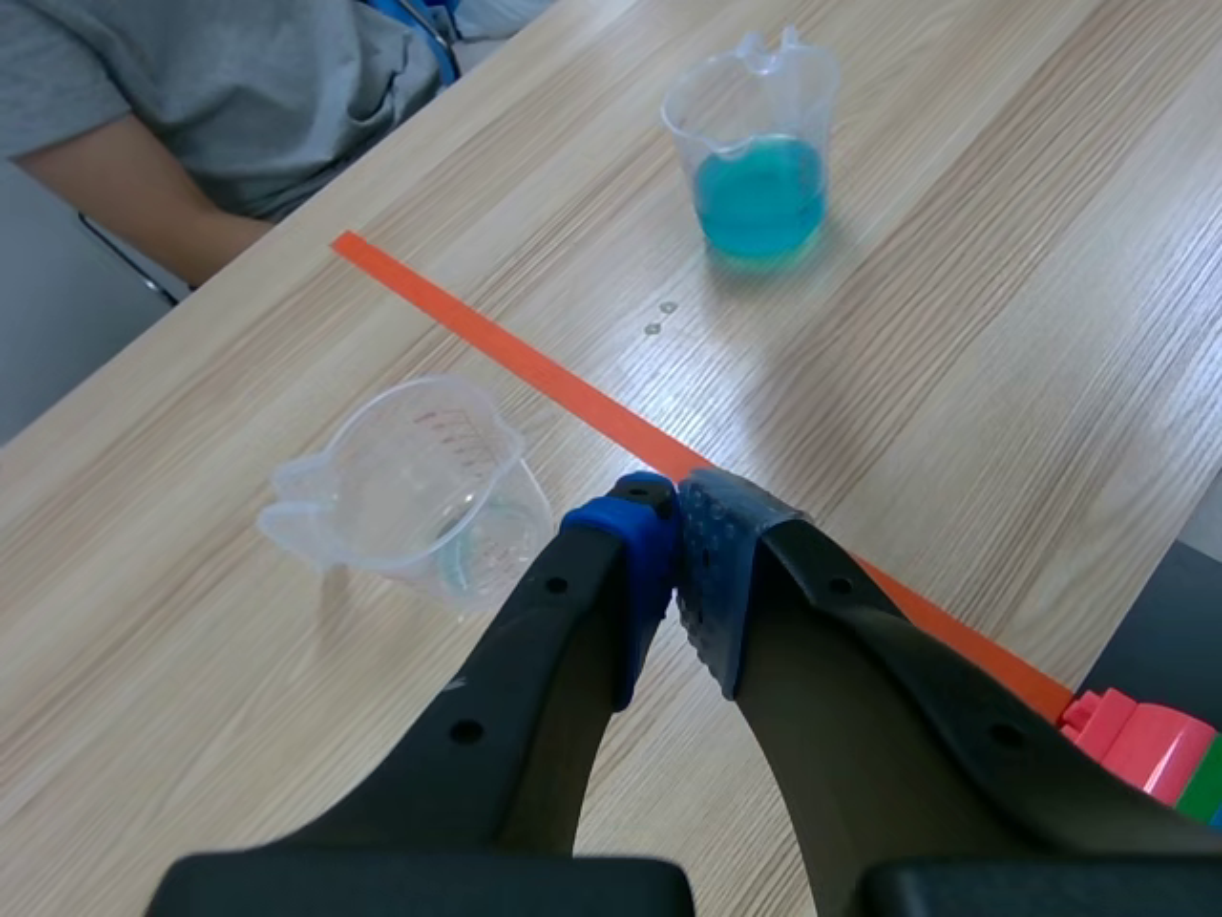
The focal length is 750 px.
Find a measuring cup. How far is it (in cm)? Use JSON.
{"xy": [749, 113], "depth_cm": 44.8}
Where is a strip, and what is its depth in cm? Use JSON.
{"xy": [659, 449], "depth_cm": 40.0}
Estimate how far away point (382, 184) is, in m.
0.577
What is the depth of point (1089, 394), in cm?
36.3
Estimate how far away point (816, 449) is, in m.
0.380
